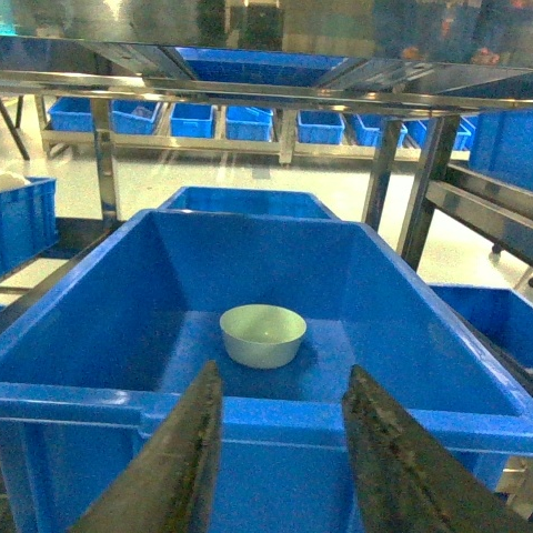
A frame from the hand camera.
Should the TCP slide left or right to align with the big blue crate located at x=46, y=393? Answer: Left.
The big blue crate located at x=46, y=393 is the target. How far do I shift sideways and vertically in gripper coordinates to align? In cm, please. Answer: Left 12.1 cm and down 11.0 cm.
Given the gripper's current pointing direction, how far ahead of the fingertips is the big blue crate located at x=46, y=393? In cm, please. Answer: Around 10.5 cm.
